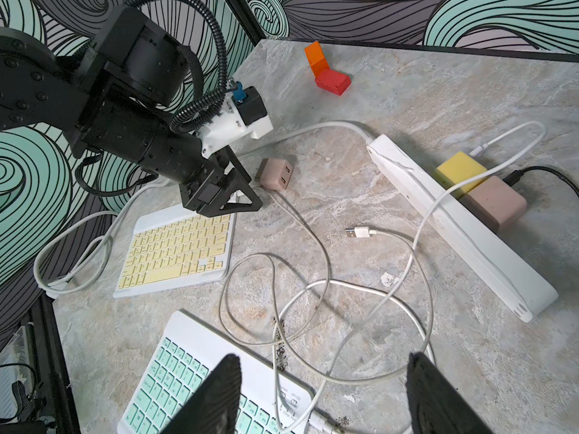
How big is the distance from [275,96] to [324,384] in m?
0.46

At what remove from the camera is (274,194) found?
0.42m

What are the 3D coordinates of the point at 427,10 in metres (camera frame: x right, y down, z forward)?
(0.206, -0.286, 0.378)

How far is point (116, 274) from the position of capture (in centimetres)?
54.2

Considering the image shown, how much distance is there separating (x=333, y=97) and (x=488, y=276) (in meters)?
0.34

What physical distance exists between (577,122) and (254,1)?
0.66m

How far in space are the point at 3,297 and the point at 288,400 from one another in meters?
0.66

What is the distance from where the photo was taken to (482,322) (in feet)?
0.73

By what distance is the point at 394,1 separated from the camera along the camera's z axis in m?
0.40

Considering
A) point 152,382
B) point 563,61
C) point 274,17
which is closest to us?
point 563,61

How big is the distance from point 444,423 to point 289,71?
1.906ft

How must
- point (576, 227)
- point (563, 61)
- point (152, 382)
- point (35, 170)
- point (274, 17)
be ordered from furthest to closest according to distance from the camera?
point (274, 17) > point (35, 170) > point (152, 382) > point (563, 61) > point (576, 227)

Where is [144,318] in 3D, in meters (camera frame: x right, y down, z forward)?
(-0.223, 0.148, 0.452)

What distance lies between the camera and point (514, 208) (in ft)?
0.73

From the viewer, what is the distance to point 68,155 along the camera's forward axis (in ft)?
1.93

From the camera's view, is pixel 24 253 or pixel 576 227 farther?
pixel 24 253

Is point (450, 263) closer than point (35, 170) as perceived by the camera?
Yes

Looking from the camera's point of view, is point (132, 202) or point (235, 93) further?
point (132, 202)

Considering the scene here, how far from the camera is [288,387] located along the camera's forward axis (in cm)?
28.7

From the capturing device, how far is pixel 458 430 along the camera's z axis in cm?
5.8

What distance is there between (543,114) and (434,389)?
334mm

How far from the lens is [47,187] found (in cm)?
58.6

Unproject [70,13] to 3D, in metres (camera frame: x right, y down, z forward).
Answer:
(-0.382, -0.335, 0.518)
